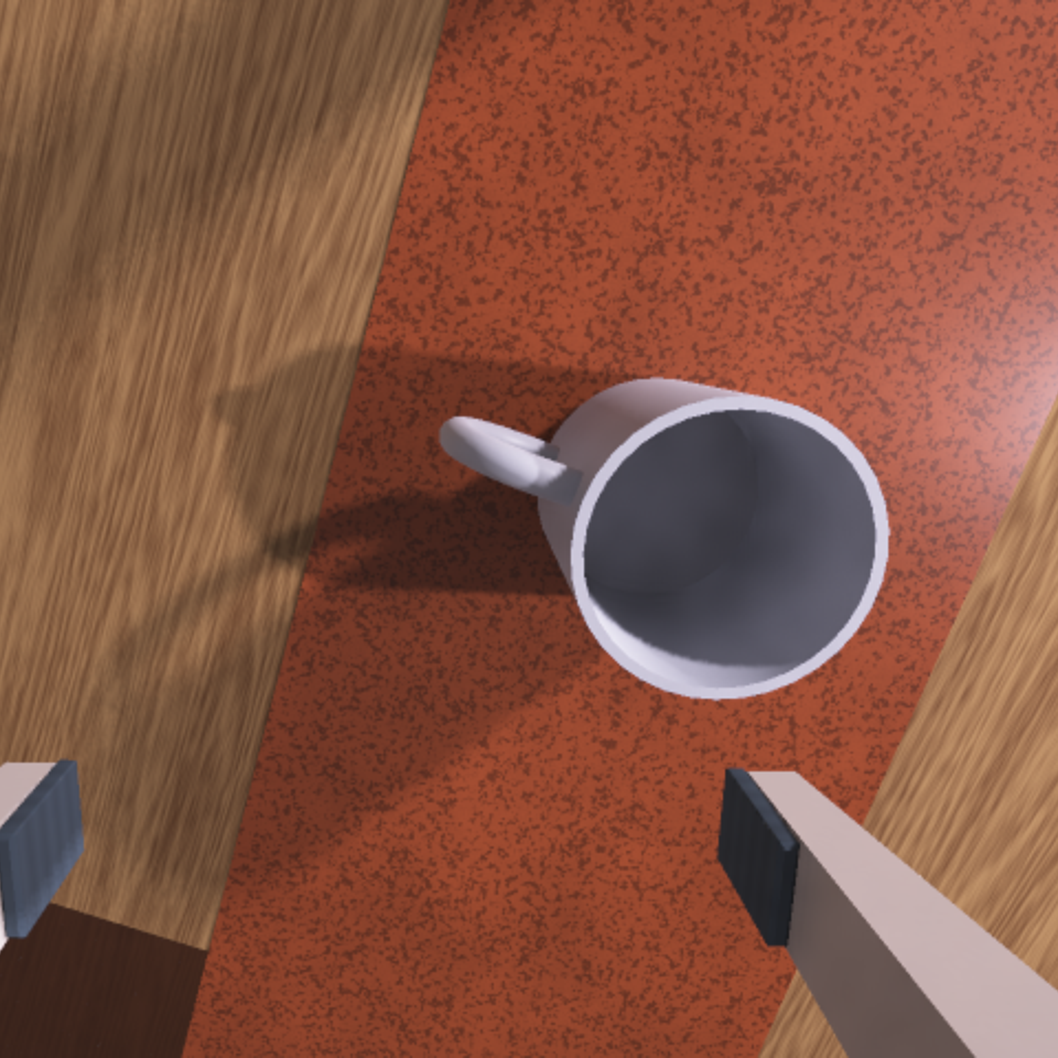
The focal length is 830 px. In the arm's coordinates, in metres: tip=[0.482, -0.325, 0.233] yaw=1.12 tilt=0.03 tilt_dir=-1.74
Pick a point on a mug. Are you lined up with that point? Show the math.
Mug: pixel (699, 530)
Going straight down, the gripper lands at: (435, 489)
Gap right in the image ≈ 0.089 m
Gap up in the image ≈ -0.011 m
Image right, in the arm's axes = (cos(yaw), sin(yaw)) = (cos(1.12), sin(1.12)) = (0.436, 0.900)
Image up, in the arm's axes = (-sin(yaw), cos(yaw)) = (-0.900, 0.436)
Move = gap right * image right + gap up * image up = 0.089 * (0.436, 0.900) + (-0.011) * (-0.900, 0.436) = (0.049, 0.075) m
Goal = tip + move = (0.482, -0.325) + (0.049, 0.075) = (0.531, -0.250) m
Length of the move = sqrt(0.049^2 + 0.075^2) = 0.090 m
Lined up (within 0.02 m)? 0.090 >= 0.02, so no
